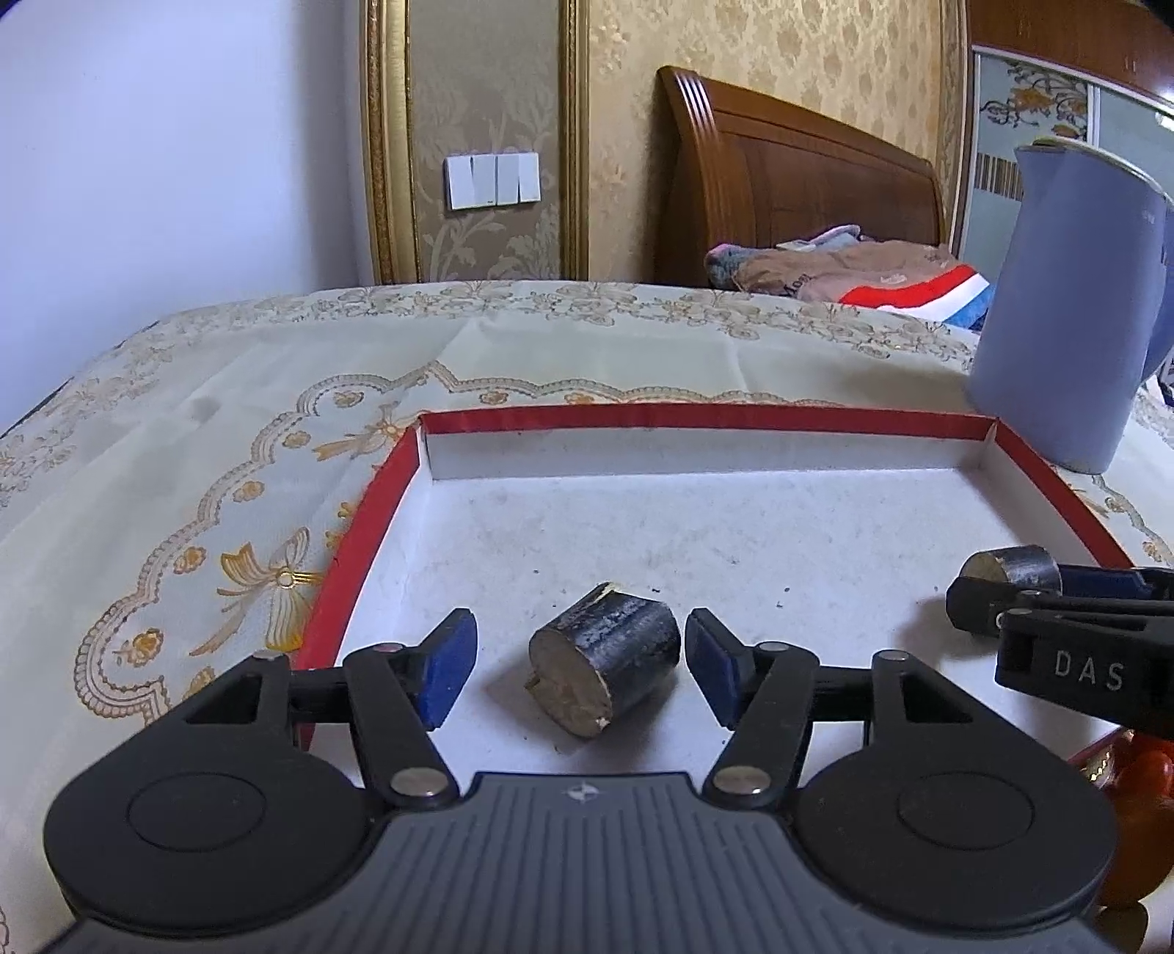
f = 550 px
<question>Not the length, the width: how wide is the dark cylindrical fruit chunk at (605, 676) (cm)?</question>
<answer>From the image, the width of the dark cylindrical fruit chunk at (605, 676) is estimated at 3.3 cm.</answer>
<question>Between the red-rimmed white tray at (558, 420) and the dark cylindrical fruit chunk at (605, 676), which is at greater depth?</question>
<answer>In terms of distance to the camera, between the red-rimmed white tray at (558, 420) and the dark cylindrical fruit chunk at (605, 676) the larger belongs to the red-rimmed white tray.</answer>
